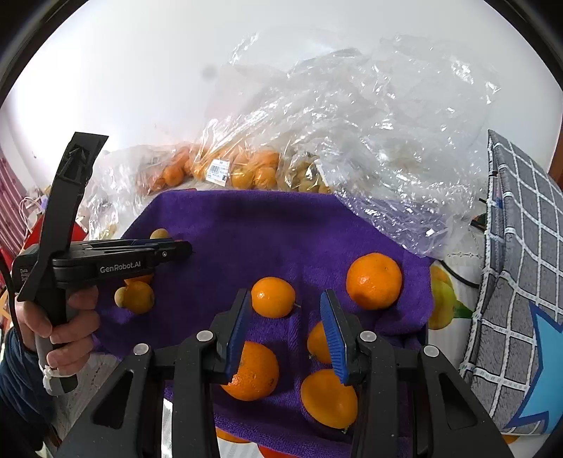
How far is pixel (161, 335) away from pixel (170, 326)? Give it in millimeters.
Roughly 14 mm.
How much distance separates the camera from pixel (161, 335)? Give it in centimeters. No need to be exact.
Roughly 16 cm.
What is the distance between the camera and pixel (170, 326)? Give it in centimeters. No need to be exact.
Roughly 17 cm.
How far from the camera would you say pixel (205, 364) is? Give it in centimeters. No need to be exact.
Roughly 6 cm.
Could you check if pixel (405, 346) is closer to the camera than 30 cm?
Yes.
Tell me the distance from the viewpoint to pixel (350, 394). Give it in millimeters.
Roughly 97 mm.
